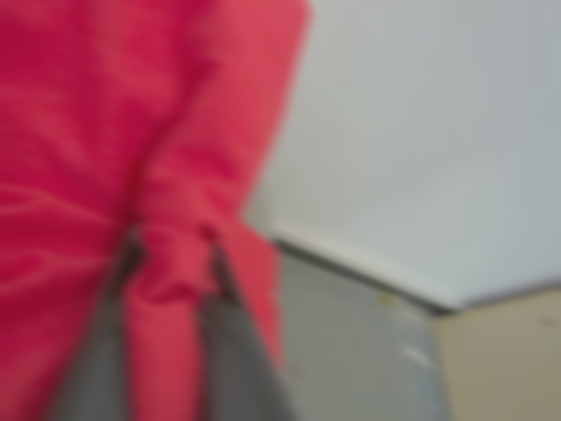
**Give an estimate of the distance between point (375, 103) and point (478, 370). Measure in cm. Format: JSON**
{"answer_cm": 64.1}

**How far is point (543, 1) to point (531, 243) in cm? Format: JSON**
{"answer_cm": 38.6}

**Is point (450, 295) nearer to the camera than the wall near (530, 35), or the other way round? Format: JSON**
{"answer": "wall near (530, 35)"}

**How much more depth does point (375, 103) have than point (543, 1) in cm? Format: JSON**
{"answer_cm": 7.3}

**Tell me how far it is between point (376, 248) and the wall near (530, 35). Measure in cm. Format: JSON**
{"answer_cm": 34.0}

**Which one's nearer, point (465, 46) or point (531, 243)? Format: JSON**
{"answer": "point (465, 46)"}

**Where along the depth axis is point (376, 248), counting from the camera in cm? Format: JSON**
{"answer_cm": 69.8}

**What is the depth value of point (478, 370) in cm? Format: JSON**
{"answer_cm": 91.2}

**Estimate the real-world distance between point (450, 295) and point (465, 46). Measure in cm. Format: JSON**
{"answer_cm": 51.2}

